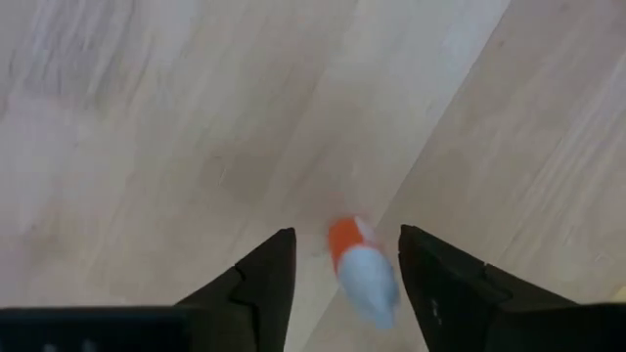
Query: Relative to the claw's center line in the wrist camera, how far up or down is the pale bluish cap at pixel (360, 270)?
Result: Down 7 mm.
Query: How far should the hand move laterally to line up with the pale bluish cap at pixel (360, 270)?
Result: Right 4 mm.
Query: Estimate the camera's range to the pale bluish cap at pixel (360, 270).
Result: 102 mm.
